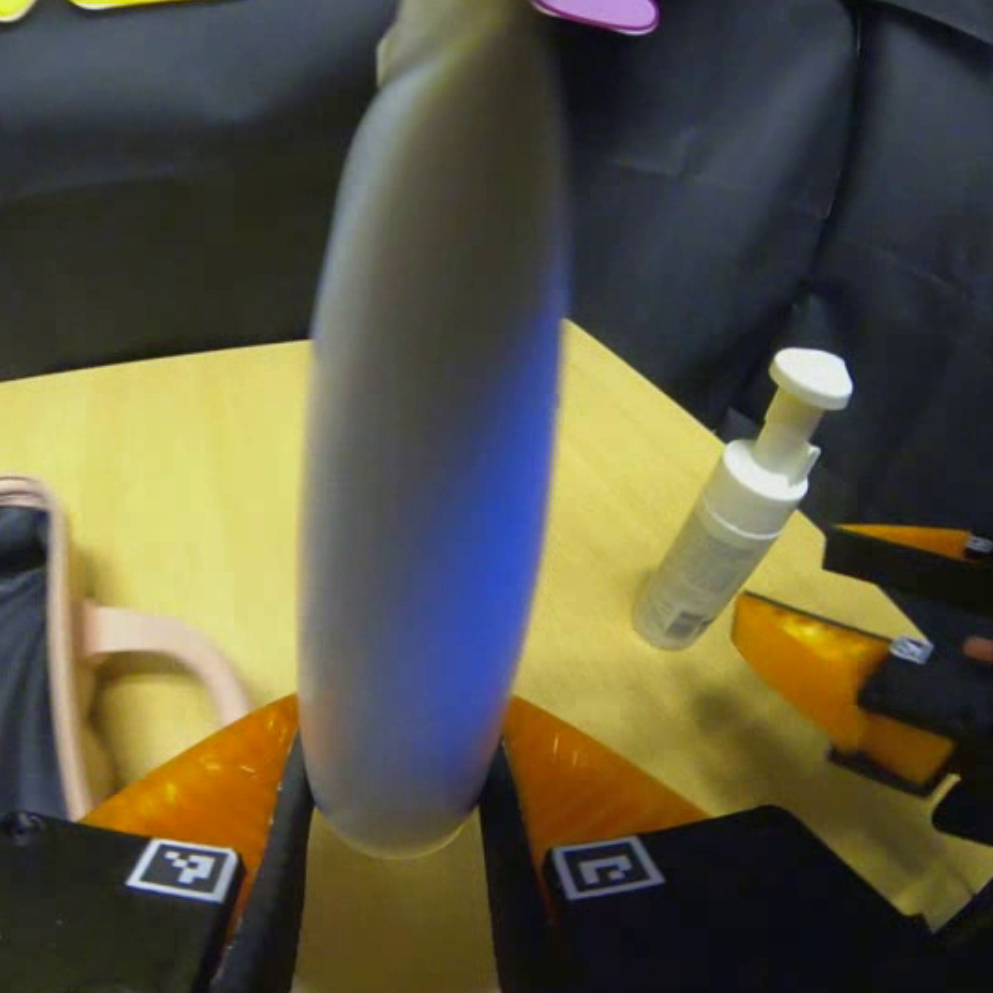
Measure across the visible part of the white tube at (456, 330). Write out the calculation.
Real size ≈ 2.7 cm
Opposite edges: (316, 317), (560, 340)
Apparent size = √((560 − 316)² + (340 − 317)²) = 245 px
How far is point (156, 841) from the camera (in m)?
0.061
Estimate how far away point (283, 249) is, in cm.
44.8
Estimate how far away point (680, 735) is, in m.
0.237
